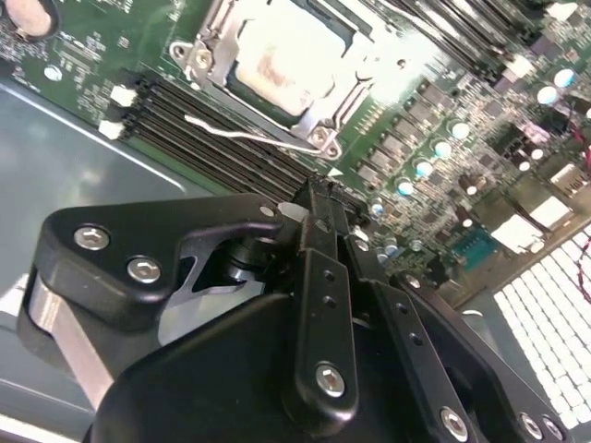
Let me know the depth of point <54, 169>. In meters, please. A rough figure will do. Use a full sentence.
Point <54, 169> appears at a camera distance of 0.18 m.

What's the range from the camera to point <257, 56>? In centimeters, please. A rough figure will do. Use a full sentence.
From where the picture was taken, point <257, 56> is about 17 cm away.

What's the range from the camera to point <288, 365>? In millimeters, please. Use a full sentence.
From where the picture was taken, point <288, 365> is about 65 mm away.

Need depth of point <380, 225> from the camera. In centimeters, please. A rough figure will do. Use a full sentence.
In this image, the depth of point <380, 225> is roughly 23 cm.

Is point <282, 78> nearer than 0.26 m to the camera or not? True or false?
true

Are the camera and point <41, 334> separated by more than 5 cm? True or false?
true

